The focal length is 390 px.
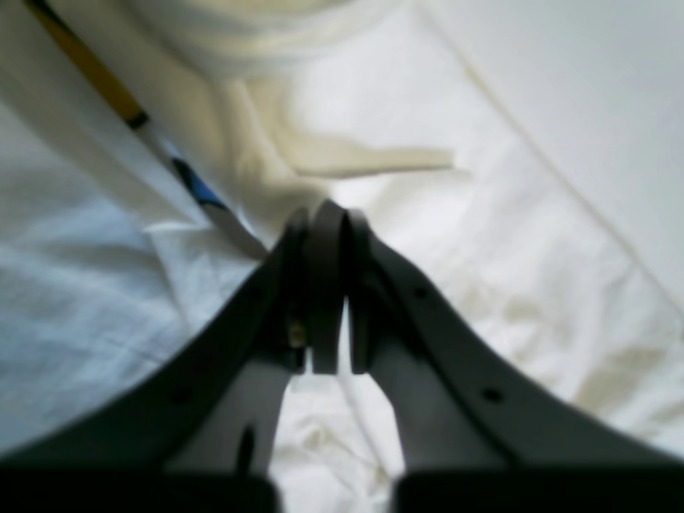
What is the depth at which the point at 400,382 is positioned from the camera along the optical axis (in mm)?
82

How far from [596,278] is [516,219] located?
0.171 ft

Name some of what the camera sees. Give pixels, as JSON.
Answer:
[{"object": "shirt", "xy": [524, 286]}, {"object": "print strip", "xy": [197, 187]}]

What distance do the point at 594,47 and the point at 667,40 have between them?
32mm

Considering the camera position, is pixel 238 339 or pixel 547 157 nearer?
pixel 238 339

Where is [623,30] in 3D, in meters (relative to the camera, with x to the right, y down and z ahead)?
(0.102, -0.082, 0.141)

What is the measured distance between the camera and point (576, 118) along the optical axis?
14.9cm

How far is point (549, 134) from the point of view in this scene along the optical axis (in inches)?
5.86

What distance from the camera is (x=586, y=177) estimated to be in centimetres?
15.9

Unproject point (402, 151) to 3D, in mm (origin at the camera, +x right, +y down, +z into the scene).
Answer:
(22, -39, 146)

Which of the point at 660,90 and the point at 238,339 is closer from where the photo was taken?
the point at 238,339

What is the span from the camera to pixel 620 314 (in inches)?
7.36

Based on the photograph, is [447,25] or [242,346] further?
[447,25]

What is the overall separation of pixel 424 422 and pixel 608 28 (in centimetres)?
15.5

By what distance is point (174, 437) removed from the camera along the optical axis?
49 mm

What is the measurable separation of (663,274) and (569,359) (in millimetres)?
58

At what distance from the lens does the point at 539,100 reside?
14.4 centimetres

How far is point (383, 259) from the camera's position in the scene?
3.60 inches
